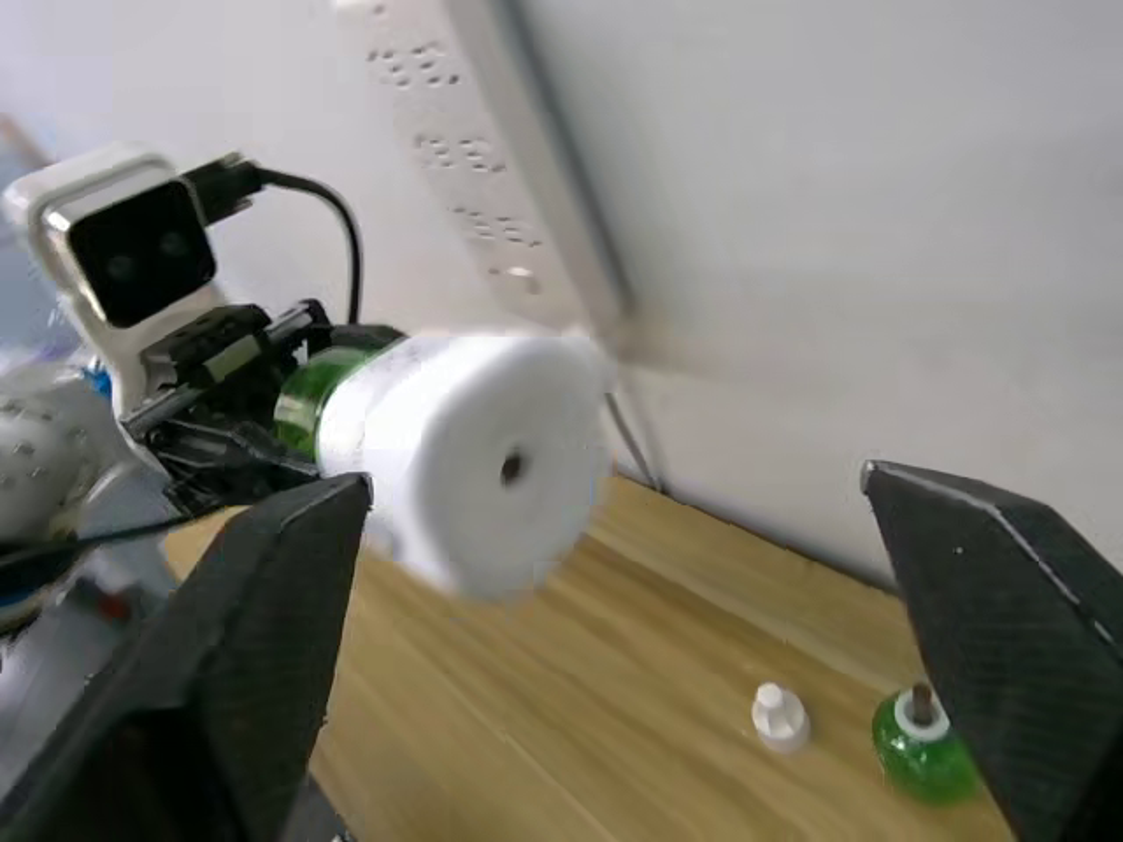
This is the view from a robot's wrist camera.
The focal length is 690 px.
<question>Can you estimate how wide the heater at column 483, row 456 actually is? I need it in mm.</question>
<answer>Approx. 72mm.</answer>
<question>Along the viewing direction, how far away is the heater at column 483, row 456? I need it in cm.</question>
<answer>Approx. 14.1cm.</answer>
